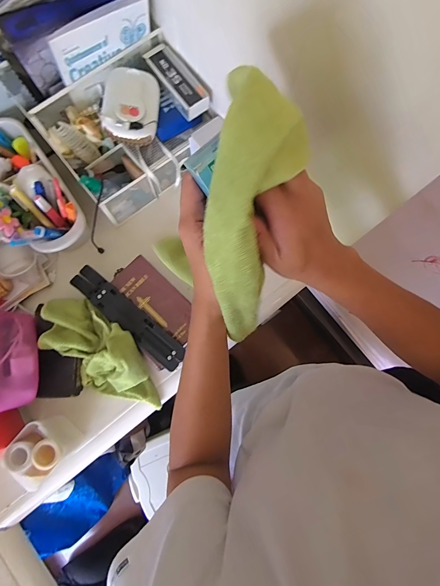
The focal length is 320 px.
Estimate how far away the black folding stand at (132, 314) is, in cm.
53.9
